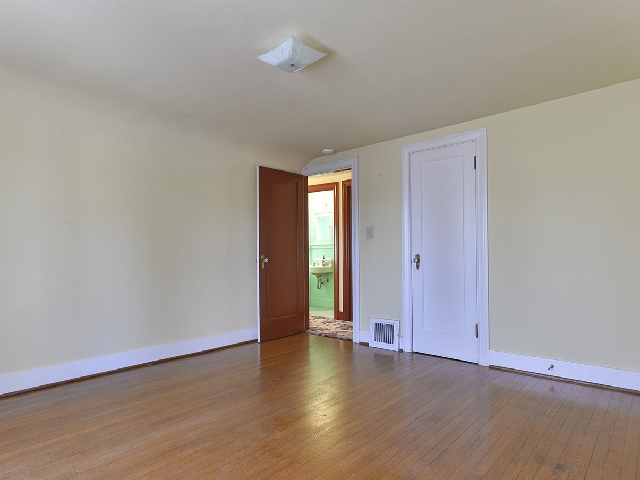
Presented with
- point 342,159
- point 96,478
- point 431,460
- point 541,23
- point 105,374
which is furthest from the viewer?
point 342,159

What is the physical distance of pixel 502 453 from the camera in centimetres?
224

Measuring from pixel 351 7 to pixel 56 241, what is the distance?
301cm

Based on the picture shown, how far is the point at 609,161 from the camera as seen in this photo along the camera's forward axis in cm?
351

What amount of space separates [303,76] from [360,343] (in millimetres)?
3321

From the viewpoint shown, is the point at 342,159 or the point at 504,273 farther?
the point at 342,159

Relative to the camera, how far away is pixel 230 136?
14.9ft

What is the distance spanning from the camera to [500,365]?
395 centimetres

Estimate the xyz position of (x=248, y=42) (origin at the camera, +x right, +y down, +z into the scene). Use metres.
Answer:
(-0.49, -1.31, 2.54)

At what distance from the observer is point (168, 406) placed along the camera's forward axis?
2727 mm

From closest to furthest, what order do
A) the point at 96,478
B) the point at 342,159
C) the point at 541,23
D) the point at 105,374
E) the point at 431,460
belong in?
the point at 96,478 → the point at 431,460 → the point at 541,23 → the point at 105,374 → the point at 342,159

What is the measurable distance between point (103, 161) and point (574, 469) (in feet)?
14.0

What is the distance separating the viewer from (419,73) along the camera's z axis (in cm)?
310

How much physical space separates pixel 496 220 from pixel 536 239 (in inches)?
15.8

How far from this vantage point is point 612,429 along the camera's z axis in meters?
2.61

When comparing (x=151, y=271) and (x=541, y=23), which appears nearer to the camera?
(x=541, y=23)

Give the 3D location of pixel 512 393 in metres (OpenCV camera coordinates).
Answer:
(1.57, 1.28, 3.23)

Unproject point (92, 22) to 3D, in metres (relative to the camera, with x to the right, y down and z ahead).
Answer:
(-1.40, -1.33, 2.22)

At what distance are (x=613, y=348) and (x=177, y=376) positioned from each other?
12.7 feet

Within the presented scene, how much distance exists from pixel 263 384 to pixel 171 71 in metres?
2.71

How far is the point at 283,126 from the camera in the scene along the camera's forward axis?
4.24 meters

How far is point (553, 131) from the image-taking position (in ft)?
12.4

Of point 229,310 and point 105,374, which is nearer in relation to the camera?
point 105,374
